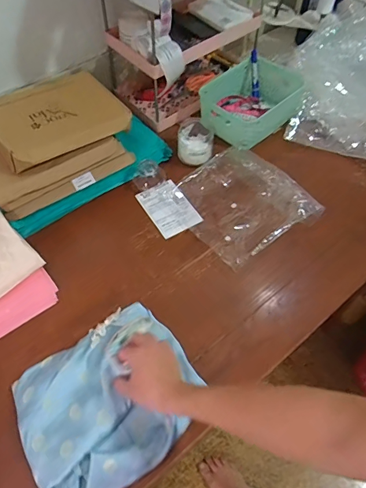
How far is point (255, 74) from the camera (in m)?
1.127
